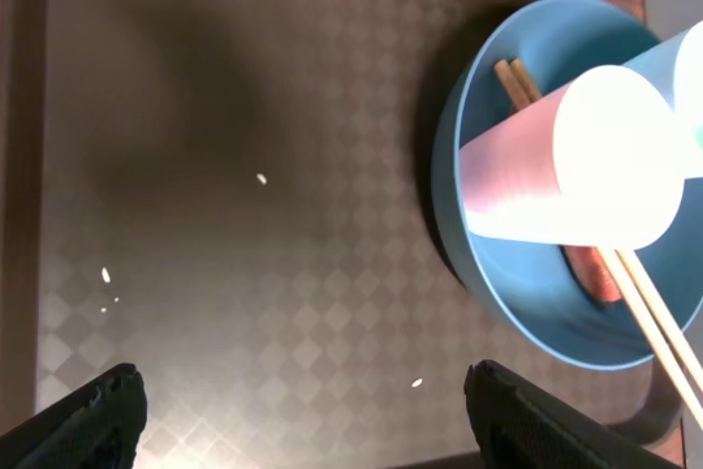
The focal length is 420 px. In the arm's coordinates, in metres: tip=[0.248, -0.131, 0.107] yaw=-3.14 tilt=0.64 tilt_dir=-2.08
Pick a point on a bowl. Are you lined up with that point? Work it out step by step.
Bowl: at (569, 37)
Going straight down, the gripper lands at: (217, 325)
Error right in the picture ≈ 0.197 m
Error up in the picture ≈ 0.167 m
Picture right, in the arm's axes = (cos(yaw), sin(yaw)) = (cos(-3.14), sin(-3.14)) = (-1.000, -0.002)
Picture up, in the arm's axes = (-sin(yaw), cos(yaw)) = (0.002, -1.000)
Move = error right × picture right + error up × picture up = 0.197 × (-1.000, -0.002) + 0.167 × (0.002, -1.000) = (-0.197, -0.167) m
Target = tip + move = (0.248, -0.131) + (-0.197, -0.167) = (0.051, -0.298) m
Length of the move = √((-0.197)² + (-0.167)²) = 0.258 m
Lined up (within 0.02 m)? 0.258 ≥ 0.02, so no
